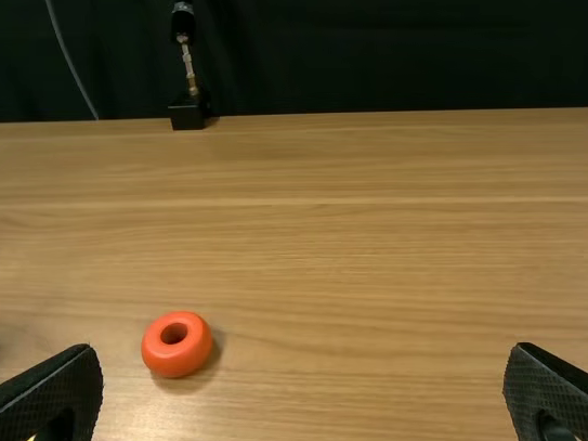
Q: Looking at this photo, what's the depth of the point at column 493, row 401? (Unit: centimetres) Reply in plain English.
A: It's roughly 23.7 cm from the lens.
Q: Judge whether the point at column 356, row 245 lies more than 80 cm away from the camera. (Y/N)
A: N
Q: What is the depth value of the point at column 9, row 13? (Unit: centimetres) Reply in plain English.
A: Looks like 68.1 cm.
